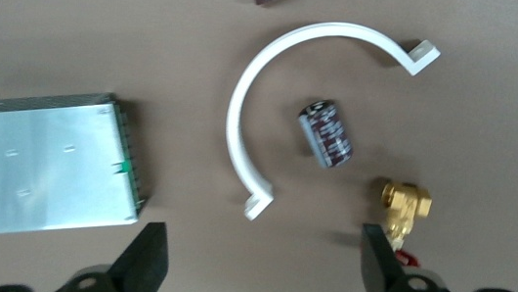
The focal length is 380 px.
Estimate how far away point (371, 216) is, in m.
0.343
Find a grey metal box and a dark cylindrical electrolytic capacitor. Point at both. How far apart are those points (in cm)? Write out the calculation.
Grey metal box: pixel (52, 163), depth ≈ 27.6 cm
Dark cylindrical electrolytic capacitor: pixel (325, 134), depth ≈ 29.0 cm
Offset across the image ≈ 20.3 cm
Depth offset = 29.0 − 27.6 = 1.4 cm
Total distance = √(offset across the image² + depth offset²) = √(20.3² + 1.4²) = 20.3 cm
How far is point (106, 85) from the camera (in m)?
0.298
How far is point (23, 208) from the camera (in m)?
0.286
